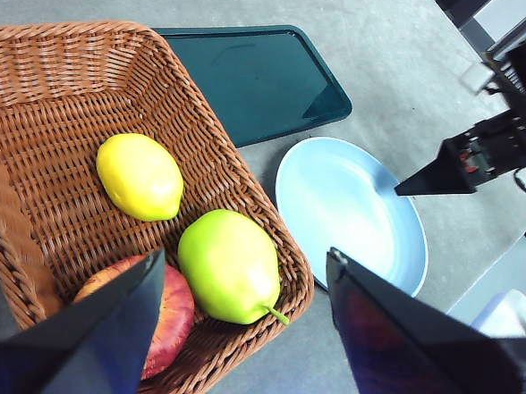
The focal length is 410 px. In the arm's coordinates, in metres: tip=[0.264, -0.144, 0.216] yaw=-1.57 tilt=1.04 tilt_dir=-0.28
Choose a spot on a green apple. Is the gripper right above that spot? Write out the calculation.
Green apple: at (229, 266)
Going straight down, the gripper lands at: (124, 373)
Offset right in the picture ≈ 0.045 m
Offset up in the picture ≈ 0.056 m
Picture right, in the arm's axes = (cos(yaw), sin(yaw)) = (cos(-1.57), sin(-1.57)) = (0.001, -1.000)
Picture up, in the arm's axes = (-sin(yaw), cos(yaw)) = (1.000, 0.001)
Move = offset right × picture right + offset up × picture up = 0.045 × (0.001, -1.000) + 0.056 × (1.000, 0.001) = (0.056, -0.045) m
New position = tip + move = (0.264, -0.144) + (0.056, -0.045) = (0.320, -0.189) m
Distance to move = √(0.056² + (-0.045)²) = 0.072 m
Lined up (within 0.02 m)? 0.072 ≥ 0.02, so no
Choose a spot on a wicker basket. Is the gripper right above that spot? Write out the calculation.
Wicker basket: at (62, 64)
Going straight down, the gripper lands at: (124, 373)
Offset right in the picture ≈ -0.098 m
Offset up in the picture ≈ 0.227 m
Picture right, in the arm's axes = (cos(yaw), sin(yaw)) = (cos(-1.57), sin(-1.57)) = (0.001, -1.000)
Picture up, in the arm's axes = (-sin(yaw), cos(yaw)) = (1.000, 0.001)
Move = offset right × picture right + offset up × picture up = -0.098 × (0.001, -1.000) + 0.227 × (1.000, 0.001) = (0.227, 0.098) m
New position = tip + move = (0.264, -0.144) + (0.227, 0.098) = (0.491, -0.046) m
Distance to move = √(0.227² + 0.098²) = 0.247 m
Lined up (within 0.02 m)? 0.247 ≥ 0.02, so no
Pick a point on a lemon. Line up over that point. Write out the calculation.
Lemon: at (139, 177)
Going straight down, the gripper lands at: (124, 373)
Offset right in the picture ≈ -0.021 m, after correcting for the viewing angle (in raw pixels, the point is right of the landing spot)
Offset up in the picture ≈ 0.118 m
Picture right, in the arm's axes = (cos(yaw), sin(yaw)) = (cos(-1.57), sin(-1.57)) = (0.001, -1.000)
Picture up, in the arm's axes = (-sin(yaw), cos(yaw)) = (1.000, 0.001)
Move = offset right × picture right + offset up × picture up = -0.021 × (0.001, -1.000) + 0.118 × (1.000, 0.001) = (0.118, 0.021) m
New position = tip + move = (0.264, -0.144) + (0.118, 0.021) = (0.382, -0.123) m
Distance to move = √(0.118² + 0.021²) = 0.120 m
Already lined up (within 0.02 m)? 0.120 ≥ 0.02, so no
